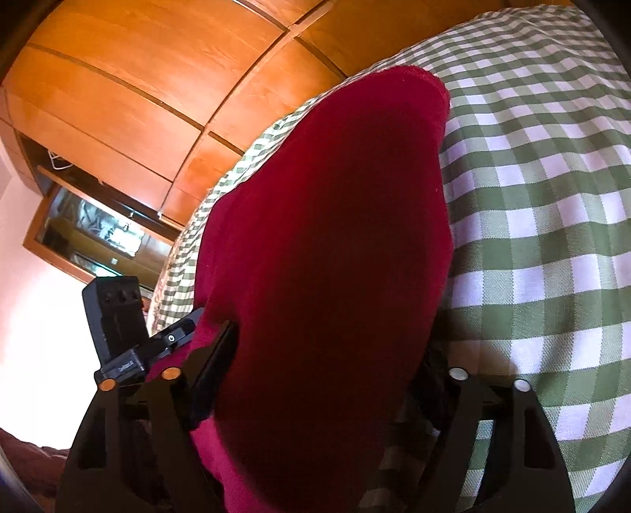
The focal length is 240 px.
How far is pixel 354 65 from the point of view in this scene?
33.9 centimetres

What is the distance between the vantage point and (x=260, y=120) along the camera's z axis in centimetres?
50.9

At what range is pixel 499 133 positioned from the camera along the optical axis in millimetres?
94

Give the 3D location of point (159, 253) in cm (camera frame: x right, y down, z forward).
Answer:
(-217.0, -16.6, 288.0)

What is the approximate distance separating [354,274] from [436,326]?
0.041 m

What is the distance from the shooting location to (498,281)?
73 millimetres

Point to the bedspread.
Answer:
(552,197)

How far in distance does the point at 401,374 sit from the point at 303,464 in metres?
0.046

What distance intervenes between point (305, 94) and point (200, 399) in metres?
0.542

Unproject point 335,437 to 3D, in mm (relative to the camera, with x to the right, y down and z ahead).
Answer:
(7, 56, 65)

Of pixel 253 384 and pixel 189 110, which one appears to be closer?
pixel 253 384

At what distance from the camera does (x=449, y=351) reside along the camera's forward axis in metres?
0.079

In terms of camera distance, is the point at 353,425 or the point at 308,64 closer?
the point at 353,425

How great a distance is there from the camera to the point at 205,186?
31.51 inches

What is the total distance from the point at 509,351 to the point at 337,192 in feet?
0.285

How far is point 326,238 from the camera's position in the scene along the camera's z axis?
8.4cm

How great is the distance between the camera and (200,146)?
0.608 metres
